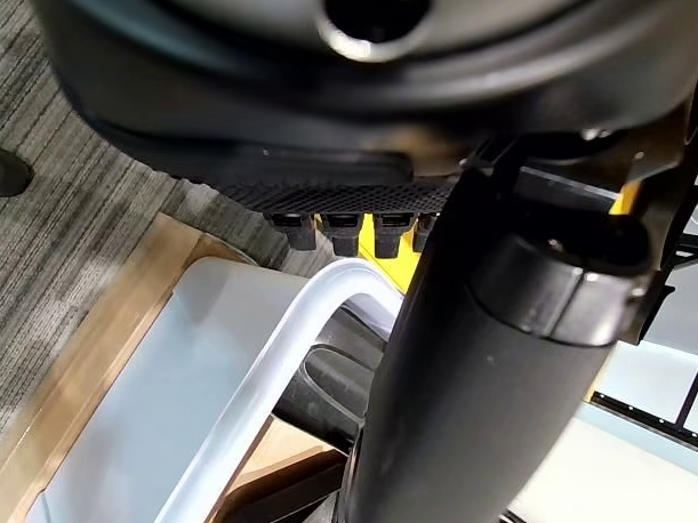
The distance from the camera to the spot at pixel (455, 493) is nine centimetres.
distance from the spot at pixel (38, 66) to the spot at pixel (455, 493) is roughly sixty-five centimetres
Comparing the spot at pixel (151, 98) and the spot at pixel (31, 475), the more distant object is the spot at pixel (31, 475).
